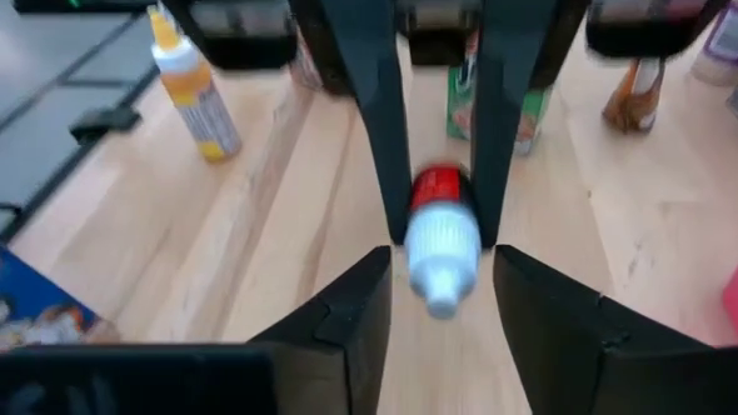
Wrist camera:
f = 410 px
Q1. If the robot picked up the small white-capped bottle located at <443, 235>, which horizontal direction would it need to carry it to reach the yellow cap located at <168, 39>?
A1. left

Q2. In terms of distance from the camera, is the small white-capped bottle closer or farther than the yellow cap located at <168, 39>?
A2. closer

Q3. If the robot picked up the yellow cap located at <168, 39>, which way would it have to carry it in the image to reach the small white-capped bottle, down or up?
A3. down

